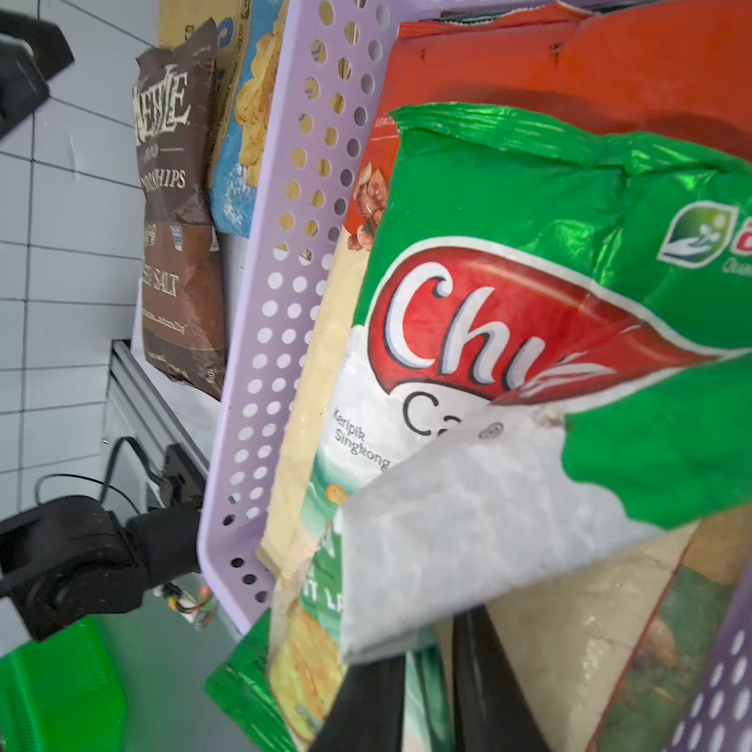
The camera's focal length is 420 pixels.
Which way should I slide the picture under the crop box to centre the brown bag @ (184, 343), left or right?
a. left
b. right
b
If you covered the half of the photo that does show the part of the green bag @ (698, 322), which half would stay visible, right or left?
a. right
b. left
b
